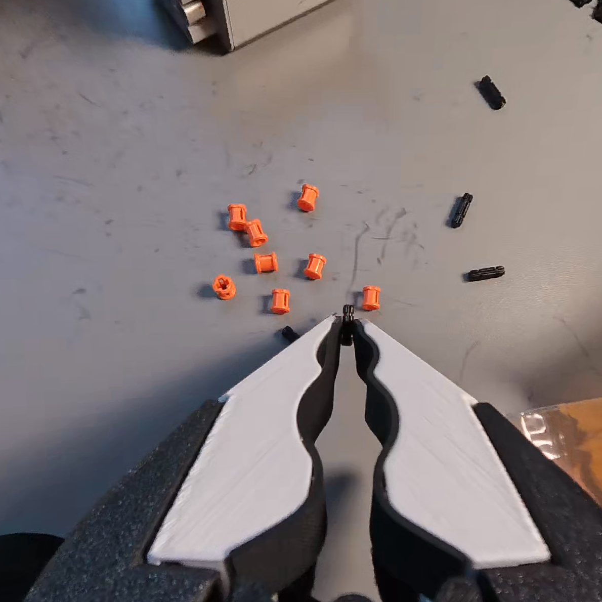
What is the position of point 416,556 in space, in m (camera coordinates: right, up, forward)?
(0.020, -0.044, 0.061)

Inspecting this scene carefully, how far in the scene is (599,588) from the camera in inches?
1.89

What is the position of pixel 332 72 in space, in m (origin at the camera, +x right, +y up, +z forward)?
(0.017, 0.097, 0.198)

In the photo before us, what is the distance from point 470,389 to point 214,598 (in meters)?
0.130

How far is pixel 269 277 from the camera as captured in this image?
0.170 meters

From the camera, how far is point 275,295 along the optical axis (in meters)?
0.162

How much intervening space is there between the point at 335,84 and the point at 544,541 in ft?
0.632

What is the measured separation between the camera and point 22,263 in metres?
0.171

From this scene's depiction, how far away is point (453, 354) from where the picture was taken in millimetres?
160

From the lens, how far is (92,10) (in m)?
0.203

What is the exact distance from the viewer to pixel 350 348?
0.138 meters

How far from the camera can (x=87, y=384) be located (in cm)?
15.7

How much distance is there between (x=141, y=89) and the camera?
19.3 cm

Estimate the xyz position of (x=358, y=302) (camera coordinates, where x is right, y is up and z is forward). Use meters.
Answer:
(0.025, -0.003, 0.167)
